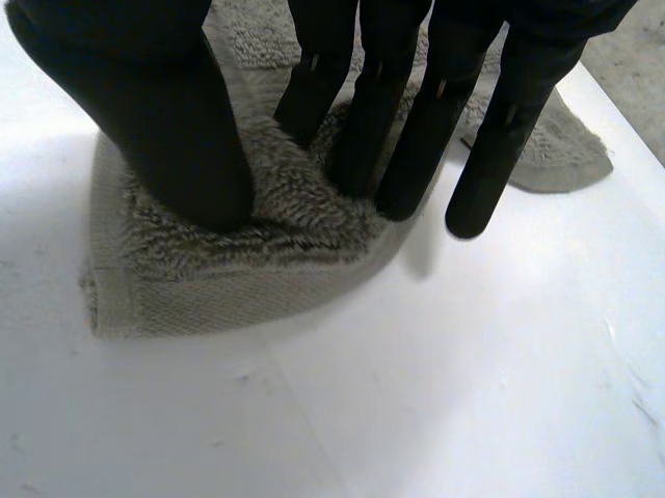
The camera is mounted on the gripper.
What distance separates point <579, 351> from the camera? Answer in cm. 18.4 cm
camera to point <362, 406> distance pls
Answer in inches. 4.6 in
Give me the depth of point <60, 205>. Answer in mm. 102 mm
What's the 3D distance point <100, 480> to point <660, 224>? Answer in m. 0.411 m
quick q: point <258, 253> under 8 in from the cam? yep
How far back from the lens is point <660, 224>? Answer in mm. 333 mm
